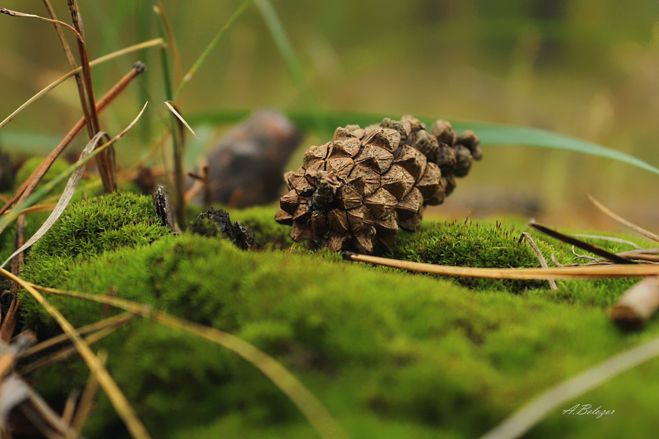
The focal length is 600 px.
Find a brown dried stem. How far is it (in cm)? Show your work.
Position in the image: (581, 245)
Edge pixels: (528, 224), (634, 263)
Size in the image = sqrt((634 - 528)^2 + (263 - 224)^2) = 113 px
Physical size ≈ 1.9 cm
Depth = focal length * physical size / size in the image = 600 * 1.9 / 113 = 10.1 cm
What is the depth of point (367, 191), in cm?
10.9
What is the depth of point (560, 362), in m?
0.08
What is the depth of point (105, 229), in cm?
11.1
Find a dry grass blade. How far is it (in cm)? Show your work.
Position in the image: (81, 331)
Edge pixels: (22, 355), (134, 314)
Size in the image = sqrt((134 - 22)^2 + (355 - 314)^2) = 119 px
Physical size ≈ 1.7 cm
Depth = focal length * physical size / size in the image = 600 * 1.7 / 119 = 8.6 cm
